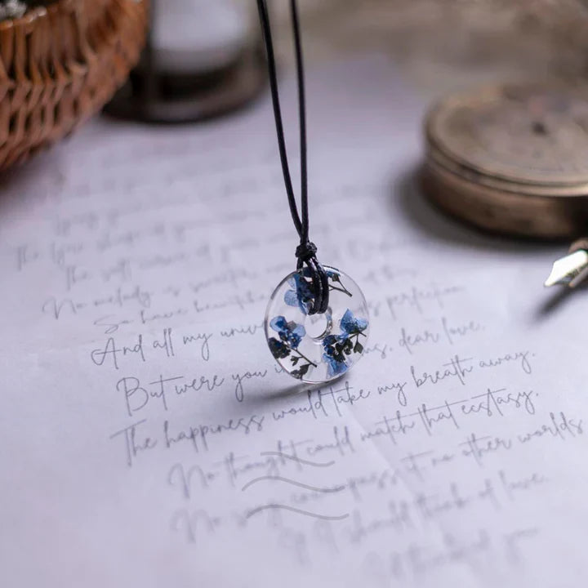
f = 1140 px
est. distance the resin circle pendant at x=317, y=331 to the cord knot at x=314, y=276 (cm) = 1.5
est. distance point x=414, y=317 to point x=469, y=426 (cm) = 4.1
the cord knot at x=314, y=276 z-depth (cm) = 26.4
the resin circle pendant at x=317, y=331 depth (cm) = 27.1
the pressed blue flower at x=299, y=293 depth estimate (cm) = 26.5
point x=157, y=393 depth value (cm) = 27.2
